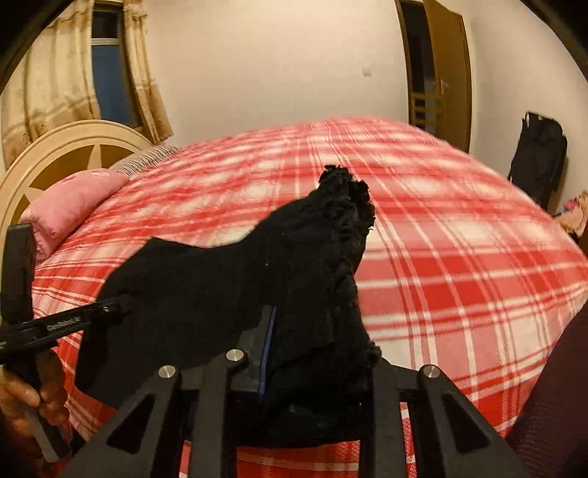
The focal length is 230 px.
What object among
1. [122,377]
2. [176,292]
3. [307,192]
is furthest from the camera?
[307,192]

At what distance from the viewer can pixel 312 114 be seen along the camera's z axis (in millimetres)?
1883

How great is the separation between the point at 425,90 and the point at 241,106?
1987mm

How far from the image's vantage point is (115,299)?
19.4cm

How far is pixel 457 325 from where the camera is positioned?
0.163 meters

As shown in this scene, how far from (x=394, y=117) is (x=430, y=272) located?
2376 mm

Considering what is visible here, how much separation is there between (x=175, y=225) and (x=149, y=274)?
0.637 feet

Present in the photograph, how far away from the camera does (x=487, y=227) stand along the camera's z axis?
0.263 meters

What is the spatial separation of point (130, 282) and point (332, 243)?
0.257m

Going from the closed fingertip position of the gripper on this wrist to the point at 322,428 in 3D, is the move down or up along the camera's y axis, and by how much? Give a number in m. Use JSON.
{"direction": "down", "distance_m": 0.040}

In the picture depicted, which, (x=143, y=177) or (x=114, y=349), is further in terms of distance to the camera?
(x=143, y=177)

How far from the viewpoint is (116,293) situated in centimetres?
21.7

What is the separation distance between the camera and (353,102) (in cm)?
182.4

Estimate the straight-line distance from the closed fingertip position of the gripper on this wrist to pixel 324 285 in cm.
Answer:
3.5

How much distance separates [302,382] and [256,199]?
0.379 m

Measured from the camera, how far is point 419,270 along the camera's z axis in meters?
0.224

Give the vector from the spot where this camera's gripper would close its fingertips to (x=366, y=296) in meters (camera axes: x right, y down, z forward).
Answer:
(0.069, 0.006, 0.081)

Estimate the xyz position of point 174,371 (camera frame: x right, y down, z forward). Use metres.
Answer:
(-0.044, 0.043, 0.065)

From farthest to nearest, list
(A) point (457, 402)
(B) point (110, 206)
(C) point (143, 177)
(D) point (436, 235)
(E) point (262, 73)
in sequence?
1. (E) point (262, 73)
2. (C) point (143, 177)
3. (B) point (110, 206)
4. (D) point (436, 235)
5. (A) point (457, 402)

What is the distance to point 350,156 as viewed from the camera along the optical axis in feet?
1.849

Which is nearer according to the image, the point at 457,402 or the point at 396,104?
the point at 457,402

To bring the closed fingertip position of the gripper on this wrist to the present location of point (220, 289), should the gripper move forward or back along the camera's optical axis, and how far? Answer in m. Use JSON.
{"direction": "forward", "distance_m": 0.073}

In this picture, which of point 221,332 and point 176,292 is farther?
point 176,292

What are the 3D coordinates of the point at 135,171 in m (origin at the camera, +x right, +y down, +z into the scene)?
(-0.903, -0.455, 0.974)

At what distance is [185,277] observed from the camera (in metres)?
0.224

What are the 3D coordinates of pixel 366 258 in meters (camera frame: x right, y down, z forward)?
(0.082, 0.006, 0.253)

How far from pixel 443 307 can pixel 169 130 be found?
217.5 cm
